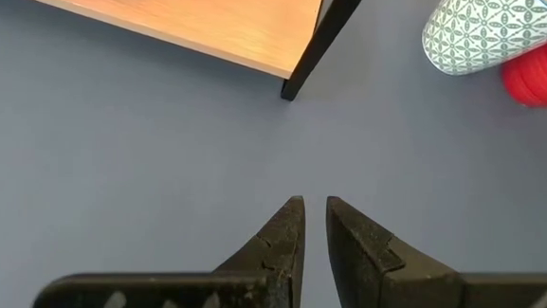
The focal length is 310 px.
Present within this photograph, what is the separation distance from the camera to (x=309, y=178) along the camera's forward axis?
0.791 feet

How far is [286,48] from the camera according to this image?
0.207 meters

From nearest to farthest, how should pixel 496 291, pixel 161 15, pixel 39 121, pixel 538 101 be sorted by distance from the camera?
pixel 496 291 < pixel 161 15 < pixel 39 121 < pixel 538 101

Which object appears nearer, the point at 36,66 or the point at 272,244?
the point at 272,244

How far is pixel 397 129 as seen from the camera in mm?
259

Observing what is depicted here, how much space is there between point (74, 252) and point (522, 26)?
13.03 inches

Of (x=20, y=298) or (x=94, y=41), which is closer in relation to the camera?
(x=20, y=298)

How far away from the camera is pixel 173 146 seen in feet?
0.756

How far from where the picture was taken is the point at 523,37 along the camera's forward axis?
19.7cm

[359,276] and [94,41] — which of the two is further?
[94,41]

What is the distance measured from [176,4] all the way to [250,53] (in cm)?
5.7

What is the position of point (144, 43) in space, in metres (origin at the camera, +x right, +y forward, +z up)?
(-0.098, 0.239, 0.085)

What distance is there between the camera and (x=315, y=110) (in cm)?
25.1

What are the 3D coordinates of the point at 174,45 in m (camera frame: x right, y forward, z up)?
(-0.076, 0.242, 0.085)

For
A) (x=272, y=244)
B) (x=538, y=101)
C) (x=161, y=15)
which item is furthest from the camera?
(x=538, y=101)

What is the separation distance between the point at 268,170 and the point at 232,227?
5.1 centimetres

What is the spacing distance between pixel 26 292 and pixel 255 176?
16.5 cm

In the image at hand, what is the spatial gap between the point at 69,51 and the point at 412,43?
281 millimetres

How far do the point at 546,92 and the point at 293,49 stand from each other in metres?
0.218

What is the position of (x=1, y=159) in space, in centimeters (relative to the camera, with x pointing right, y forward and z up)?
(-18.2, 21.3, -0.4)

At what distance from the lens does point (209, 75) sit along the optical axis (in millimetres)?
243

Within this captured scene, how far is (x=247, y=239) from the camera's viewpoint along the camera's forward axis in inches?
8.96

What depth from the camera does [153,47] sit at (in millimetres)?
239
